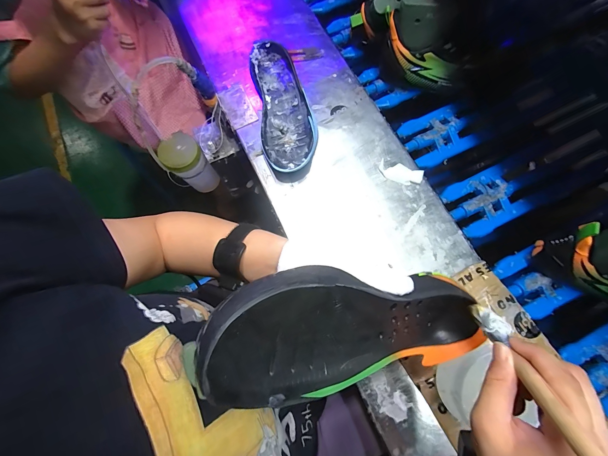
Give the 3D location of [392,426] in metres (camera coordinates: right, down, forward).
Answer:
(0.112, 0.249, 0.345)

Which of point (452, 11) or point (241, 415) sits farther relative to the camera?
point (452, 11)

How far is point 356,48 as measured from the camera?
569 mm

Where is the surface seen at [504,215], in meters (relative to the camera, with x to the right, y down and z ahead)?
(0.329, -0.020, 0.451)

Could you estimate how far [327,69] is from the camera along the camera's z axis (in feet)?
1.667

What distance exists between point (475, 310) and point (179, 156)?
1.694 ft

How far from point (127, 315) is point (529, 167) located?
0.602 meters

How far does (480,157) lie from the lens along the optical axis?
489mm

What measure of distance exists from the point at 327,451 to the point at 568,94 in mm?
728

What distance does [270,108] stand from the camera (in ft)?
1.537

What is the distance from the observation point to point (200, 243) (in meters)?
0.299

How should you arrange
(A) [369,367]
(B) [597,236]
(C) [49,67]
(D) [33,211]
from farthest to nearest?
(C) [49,67]
(B) [597,236]
(A) [369,367]
(D) [33,211]

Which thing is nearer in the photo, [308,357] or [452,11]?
[308,357]

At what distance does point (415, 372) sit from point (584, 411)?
21.7cm

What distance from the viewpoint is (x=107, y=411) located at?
5.51 inches

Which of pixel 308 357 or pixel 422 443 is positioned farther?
pixel 422 443

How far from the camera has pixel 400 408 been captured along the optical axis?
0.349 metres

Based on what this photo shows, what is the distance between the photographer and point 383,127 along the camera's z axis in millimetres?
467

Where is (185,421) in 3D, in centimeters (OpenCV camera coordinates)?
(-6.9, 11.2, 15.9)

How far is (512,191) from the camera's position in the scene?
1.475 feet

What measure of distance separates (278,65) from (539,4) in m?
0.561

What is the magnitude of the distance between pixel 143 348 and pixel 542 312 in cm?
51.1

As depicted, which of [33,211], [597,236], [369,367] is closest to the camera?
[33,211]
